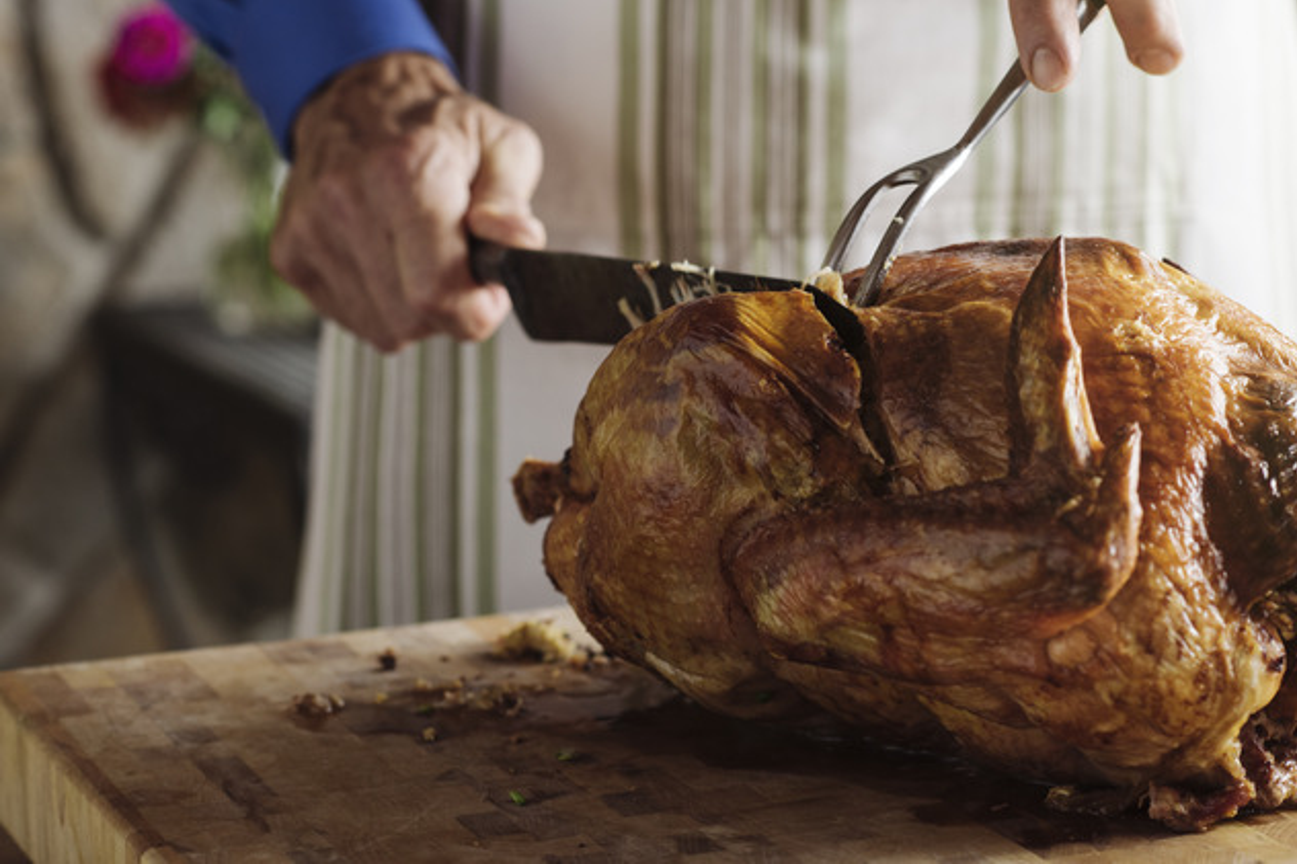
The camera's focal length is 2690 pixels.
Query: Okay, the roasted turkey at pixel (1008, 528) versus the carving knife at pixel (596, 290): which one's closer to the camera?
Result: roasted turkey
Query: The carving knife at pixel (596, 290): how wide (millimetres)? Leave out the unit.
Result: 38
